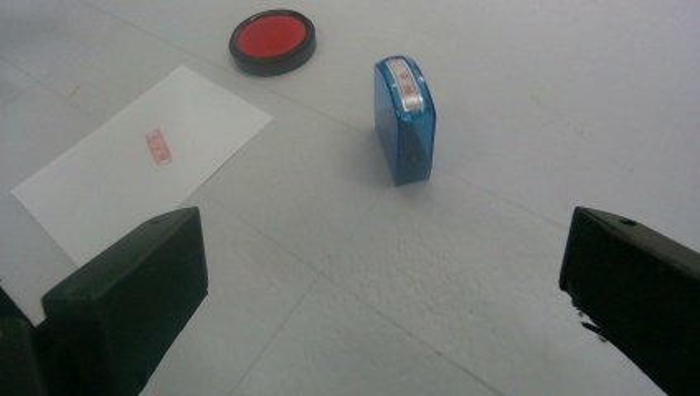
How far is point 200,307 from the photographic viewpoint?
18.7 cm

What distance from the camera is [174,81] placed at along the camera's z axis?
0.284 meters

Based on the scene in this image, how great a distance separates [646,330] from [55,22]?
1.585ft

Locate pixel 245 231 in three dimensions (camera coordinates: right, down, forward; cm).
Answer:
(-6.0, 2.0, 20.8)

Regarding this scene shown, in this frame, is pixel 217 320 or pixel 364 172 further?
pixel 364 172

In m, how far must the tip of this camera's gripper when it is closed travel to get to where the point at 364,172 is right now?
0.111

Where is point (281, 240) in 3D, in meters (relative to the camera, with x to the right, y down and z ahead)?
(-0.038, 0.024, 0.203)

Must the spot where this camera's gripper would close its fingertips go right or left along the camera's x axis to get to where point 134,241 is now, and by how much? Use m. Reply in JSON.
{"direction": "left", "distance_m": 0.052}

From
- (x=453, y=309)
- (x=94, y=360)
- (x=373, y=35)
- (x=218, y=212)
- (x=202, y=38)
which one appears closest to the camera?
(x=94, y=360)

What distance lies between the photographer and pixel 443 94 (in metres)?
0.249

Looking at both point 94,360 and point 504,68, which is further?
point 504,68

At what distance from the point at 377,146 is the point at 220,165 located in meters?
0.103

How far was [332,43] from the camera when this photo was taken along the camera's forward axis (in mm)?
290

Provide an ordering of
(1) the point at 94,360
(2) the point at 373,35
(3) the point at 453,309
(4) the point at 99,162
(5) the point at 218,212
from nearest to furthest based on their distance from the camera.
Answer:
(1) the point at 94,360, (3) the point at 453,309, (5) the point at 218,212, (4) the point at 99,162, (2) the point at 373,35

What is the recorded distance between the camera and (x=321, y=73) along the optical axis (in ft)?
0.893

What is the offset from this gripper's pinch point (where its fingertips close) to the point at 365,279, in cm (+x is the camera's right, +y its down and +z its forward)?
(0.0, 3.6, 7.4)

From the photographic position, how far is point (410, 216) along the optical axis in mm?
203

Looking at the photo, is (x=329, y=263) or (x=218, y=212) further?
(x=218, y=212)

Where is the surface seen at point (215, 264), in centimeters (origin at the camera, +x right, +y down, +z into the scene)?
(-7.5, 3.8, 20.0)

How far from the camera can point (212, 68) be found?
28.9 centimetres

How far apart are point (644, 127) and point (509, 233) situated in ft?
0.383

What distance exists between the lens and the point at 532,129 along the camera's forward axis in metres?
0.226

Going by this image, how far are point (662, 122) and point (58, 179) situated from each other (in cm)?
39.3

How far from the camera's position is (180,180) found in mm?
232

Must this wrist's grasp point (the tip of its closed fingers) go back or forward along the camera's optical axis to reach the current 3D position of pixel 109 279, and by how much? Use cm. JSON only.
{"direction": "back", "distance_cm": 5.4}

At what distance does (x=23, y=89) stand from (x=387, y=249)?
33.1 centimetres

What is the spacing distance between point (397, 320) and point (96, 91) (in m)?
0.293
